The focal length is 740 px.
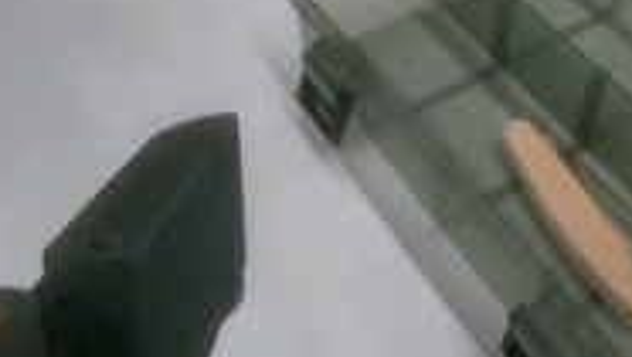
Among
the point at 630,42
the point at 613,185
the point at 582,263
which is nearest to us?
the point at 582,263

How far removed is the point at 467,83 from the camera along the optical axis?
0.925 ft

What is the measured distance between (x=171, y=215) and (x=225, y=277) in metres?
0.015

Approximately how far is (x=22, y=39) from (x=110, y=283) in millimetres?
276

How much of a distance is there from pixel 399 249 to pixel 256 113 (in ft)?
0.261

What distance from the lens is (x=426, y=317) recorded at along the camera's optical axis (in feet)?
0.749

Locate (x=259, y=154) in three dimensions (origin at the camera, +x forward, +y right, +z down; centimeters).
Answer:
(27.1, -1.9, -0.9)

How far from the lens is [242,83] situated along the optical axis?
0.293 metres

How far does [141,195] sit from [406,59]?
225mm

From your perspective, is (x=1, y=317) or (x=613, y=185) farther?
(x=613, y=185)

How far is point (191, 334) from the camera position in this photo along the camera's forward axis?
0.080 m

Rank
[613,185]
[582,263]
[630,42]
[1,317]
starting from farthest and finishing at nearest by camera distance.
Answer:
1. [630,42]
2. [613,185]
3. [582,263]
4. [1,317]

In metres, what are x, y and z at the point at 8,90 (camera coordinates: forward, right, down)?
(0.300, -0.118, -0.035)

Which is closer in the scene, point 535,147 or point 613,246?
point 613,246

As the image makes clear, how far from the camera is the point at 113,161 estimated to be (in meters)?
0.274

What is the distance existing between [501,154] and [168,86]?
0.131 meters

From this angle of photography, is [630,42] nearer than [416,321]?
No

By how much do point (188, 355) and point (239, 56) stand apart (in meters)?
0.233

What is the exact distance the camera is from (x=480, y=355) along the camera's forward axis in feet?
0.719

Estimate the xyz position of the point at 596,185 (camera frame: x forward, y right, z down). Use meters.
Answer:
(0.248, 0.098, 0.003)

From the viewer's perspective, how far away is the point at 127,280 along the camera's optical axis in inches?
2.71

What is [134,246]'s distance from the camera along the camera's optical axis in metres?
0.069

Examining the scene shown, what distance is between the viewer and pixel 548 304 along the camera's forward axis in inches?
7.39
